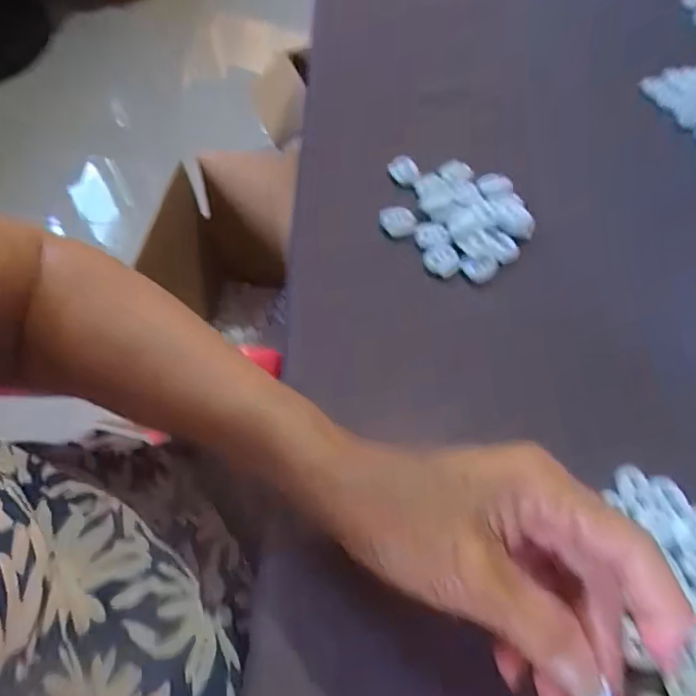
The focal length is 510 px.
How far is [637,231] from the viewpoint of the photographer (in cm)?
53.2

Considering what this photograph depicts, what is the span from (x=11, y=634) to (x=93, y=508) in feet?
0.29

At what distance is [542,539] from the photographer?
0.19 metres

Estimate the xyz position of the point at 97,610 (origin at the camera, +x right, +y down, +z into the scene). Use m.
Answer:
(-0.112, 0.118, 0.231)

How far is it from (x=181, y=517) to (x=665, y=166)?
1.687 feet

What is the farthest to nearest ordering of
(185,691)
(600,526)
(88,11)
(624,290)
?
(88,11) → (624,290) → (185,691) → (600,526)

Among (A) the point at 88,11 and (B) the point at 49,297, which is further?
(A) the point at 88,11

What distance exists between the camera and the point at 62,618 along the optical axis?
0.692 feet

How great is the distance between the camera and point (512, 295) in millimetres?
587

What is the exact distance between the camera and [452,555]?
0.18m

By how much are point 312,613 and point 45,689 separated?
107 millimetres

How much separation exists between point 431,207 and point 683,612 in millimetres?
264

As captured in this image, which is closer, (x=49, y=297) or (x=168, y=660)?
(x=168, y=660)

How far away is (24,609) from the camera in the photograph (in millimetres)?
183

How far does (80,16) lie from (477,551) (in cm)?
181.0

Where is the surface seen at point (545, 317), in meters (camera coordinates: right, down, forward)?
(0.230, -0.036, 0.599)

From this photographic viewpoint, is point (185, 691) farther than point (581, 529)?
Yes

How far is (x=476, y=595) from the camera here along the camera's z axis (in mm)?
179

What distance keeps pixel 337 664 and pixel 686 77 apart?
49.3 centimetres

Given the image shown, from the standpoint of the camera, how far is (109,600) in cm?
23.4

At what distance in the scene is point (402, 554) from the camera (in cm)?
18.8

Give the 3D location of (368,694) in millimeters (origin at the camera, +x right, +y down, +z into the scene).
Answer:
(9, 149, 221)

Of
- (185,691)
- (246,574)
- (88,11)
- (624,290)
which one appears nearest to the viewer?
(185,691)
